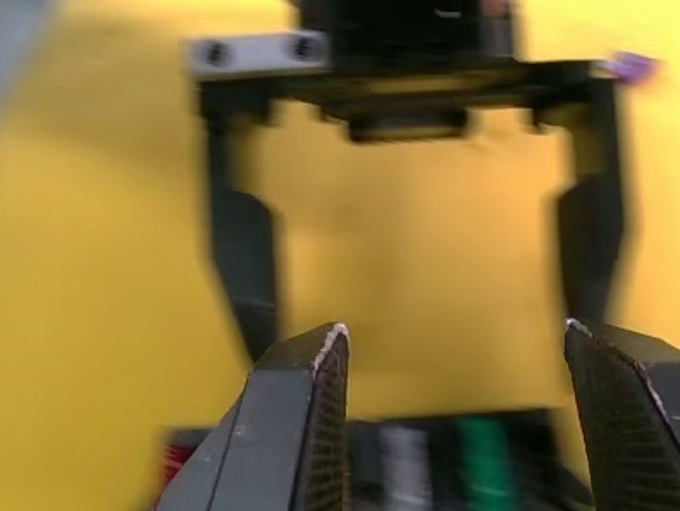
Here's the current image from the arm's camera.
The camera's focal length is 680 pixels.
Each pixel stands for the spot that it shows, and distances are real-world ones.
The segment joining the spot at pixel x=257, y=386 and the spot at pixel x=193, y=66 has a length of 103 mm.
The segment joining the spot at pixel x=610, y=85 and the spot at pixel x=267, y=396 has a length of 127 mm.
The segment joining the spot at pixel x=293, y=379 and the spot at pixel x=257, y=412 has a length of 6 mm.
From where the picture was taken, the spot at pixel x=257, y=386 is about 74 mm away.
